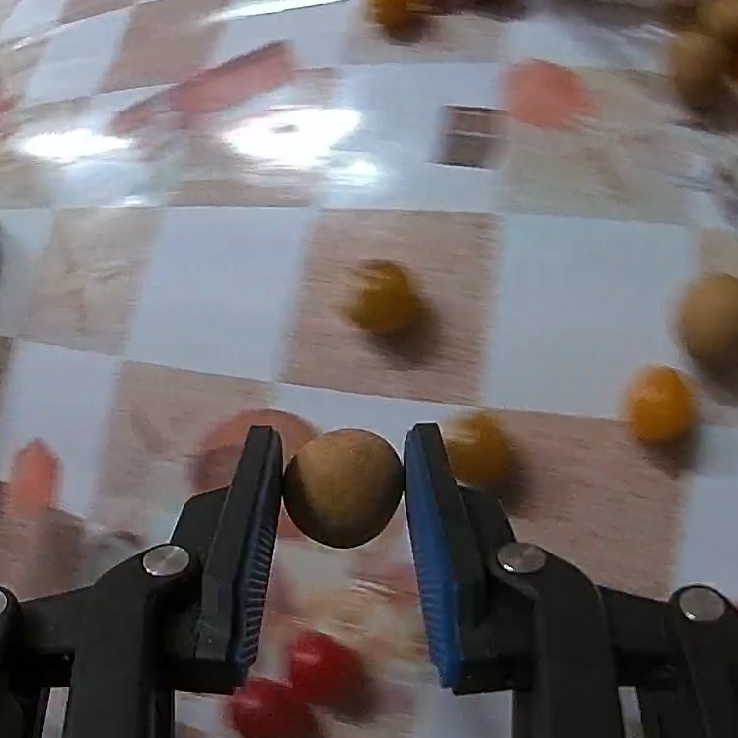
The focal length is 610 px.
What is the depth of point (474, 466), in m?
0.157
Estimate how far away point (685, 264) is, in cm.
17.0
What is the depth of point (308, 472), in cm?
11.7
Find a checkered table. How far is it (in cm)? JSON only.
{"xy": [197, 210], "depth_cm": 23.4}
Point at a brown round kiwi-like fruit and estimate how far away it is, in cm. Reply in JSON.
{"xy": [342, 488], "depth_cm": 11.4}
